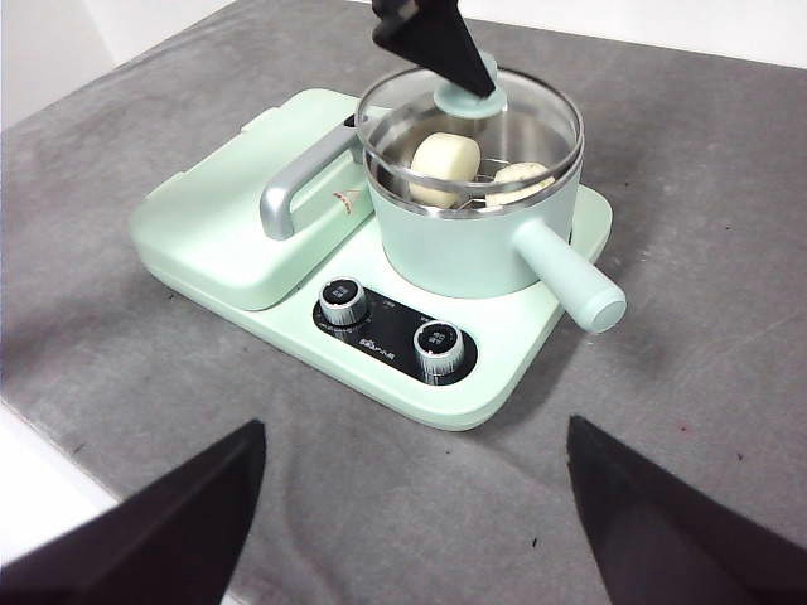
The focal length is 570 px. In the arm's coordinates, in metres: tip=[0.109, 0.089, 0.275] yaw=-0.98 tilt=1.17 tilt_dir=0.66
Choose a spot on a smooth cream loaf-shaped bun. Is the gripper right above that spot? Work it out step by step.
Smooth cream loaf-shaped bun: at (447, 156)
Where the gripper would land: below the picture
Error right in the picture ≈ 0.005 m
Error up in the picture ≈ 0.310 m
Picture right, in the arm's axes = (cos(yaw), sin(yaw)) = (cos(-0.98), sin(-0.98)) = (0.557, -0.830)
Picture up, in the arm's axes = (-sin(yaw), cos(yaw)) = (0.830, 0.557)
Move = error right × picture right + error up × picture up = 0.005 × (0.557, -0.830) + 0.310 × (0.830, 0.557) = (0.260, 0.169) m
Target = tip + move = (0.109, 0.089) + (0.260, 0.169) = (0.369, 0.258) m
Length of the move = √(0.260² + 0.169²) = 0.310 m
Lined up (within 0.02 m)? 0.310 ≥ 0.02, so no
